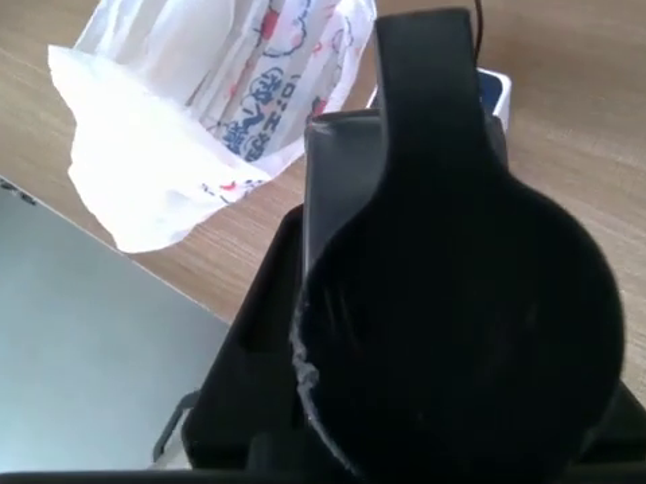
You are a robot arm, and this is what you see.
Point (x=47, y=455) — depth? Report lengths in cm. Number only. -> 120.7
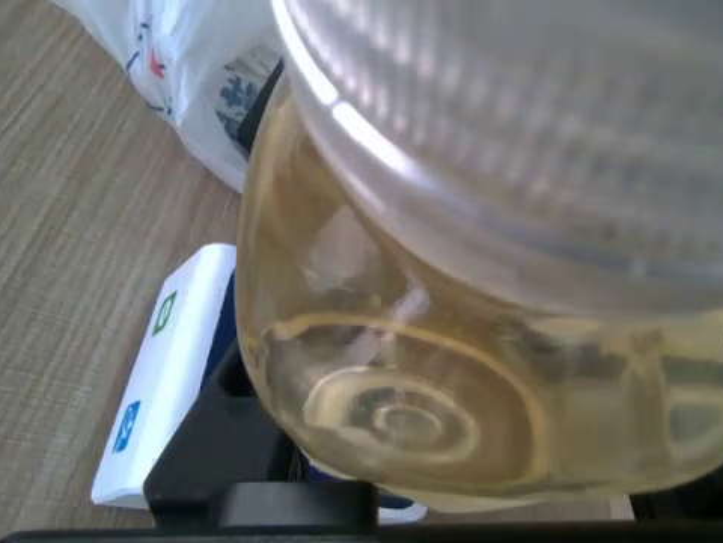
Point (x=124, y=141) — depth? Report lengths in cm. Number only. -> 25.3
